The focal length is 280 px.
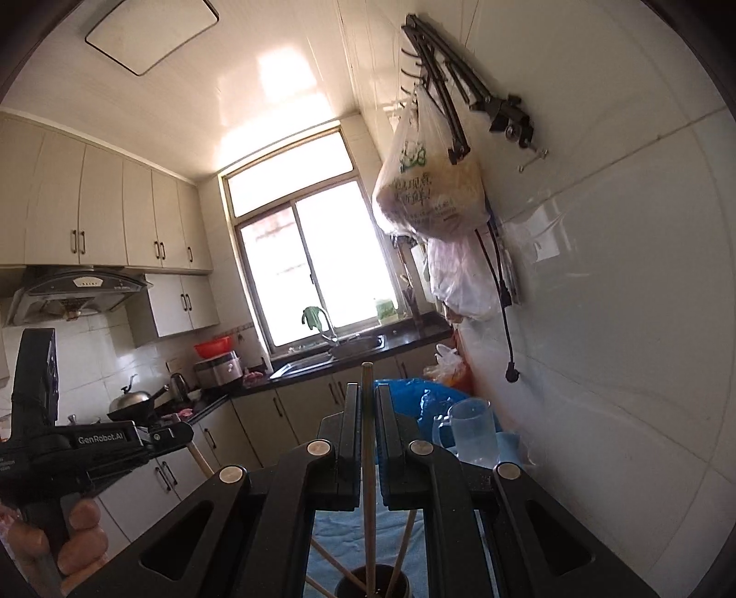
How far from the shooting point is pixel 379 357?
1531 millimetres

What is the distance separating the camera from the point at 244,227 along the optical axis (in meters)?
2.210

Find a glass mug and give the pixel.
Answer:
[474,432]

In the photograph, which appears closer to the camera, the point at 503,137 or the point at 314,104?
the point at 503,137

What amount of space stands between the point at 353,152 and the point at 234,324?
1715mm

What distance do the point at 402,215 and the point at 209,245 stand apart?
214.9 cm

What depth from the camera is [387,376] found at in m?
1.536

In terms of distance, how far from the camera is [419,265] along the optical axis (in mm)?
1706

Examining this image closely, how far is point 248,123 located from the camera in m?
1.624

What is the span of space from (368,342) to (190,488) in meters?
1.303

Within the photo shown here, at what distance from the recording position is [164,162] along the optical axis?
1.535m

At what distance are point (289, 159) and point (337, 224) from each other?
776 mm

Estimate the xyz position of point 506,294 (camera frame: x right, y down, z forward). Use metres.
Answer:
(0.318, -0.054, 0.567)

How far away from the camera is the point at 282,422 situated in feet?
5.327

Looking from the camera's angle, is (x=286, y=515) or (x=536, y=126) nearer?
(x=286, y=515)

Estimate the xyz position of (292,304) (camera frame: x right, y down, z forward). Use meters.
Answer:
(-0.565, -0.113, 2.233)

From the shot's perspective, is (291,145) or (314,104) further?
(291,145)

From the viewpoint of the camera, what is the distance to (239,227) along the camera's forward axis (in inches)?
86.76
